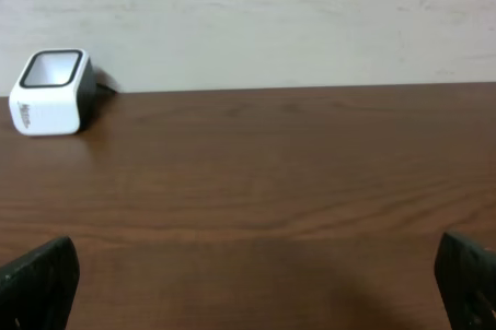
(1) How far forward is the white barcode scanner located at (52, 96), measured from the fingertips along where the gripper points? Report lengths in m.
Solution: 0.361 m
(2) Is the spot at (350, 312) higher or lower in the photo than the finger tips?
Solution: lower
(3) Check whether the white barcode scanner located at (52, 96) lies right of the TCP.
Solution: no
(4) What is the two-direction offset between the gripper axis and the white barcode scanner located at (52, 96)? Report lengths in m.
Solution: left 0.259 m / down 0.068 m
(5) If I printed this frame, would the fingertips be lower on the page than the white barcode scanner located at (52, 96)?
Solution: yes
